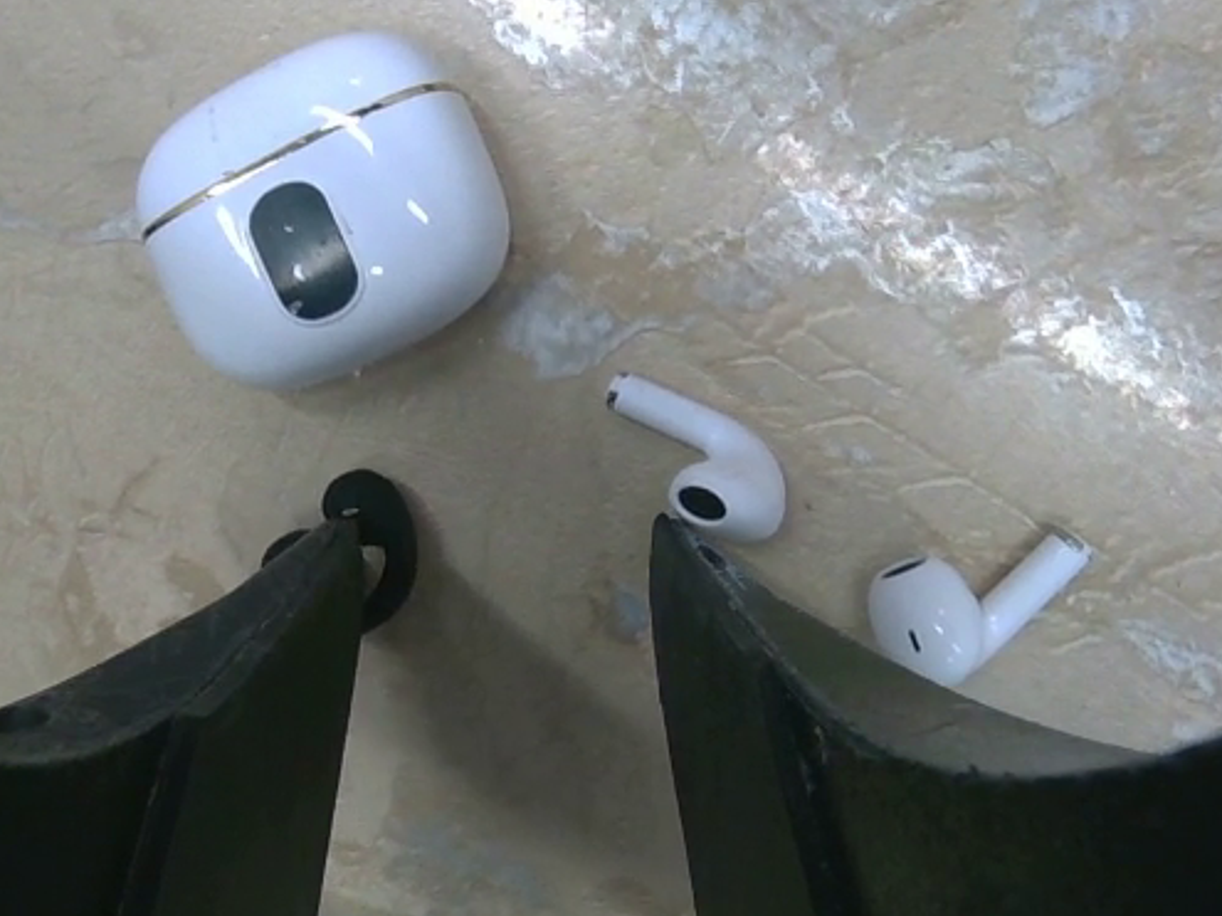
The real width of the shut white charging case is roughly 5.2 centimeters.
